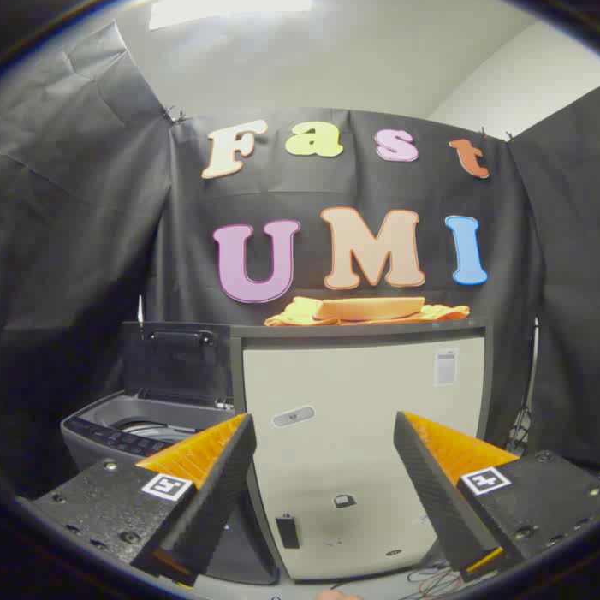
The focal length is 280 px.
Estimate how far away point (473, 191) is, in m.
0.91
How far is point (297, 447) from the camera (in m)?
0.33
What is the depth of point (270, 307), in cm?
88.8
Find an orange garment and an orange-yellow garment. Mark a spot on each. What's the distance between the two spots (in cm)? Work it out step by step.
Orange garment: pixel (362, 311), depth ≈ 37.2 cm
Orange-yellow garment: pixel (298, 316), depth ≈ 39.5 cm
Difference across the image ≈ 8.8 cm
Depth difference = 39.5 - 37.2 = 2.3 cm
Straight-line distance = √(difference across the image² + depth difference²) = √(8.8² + 2.3²) = 9.1 cm
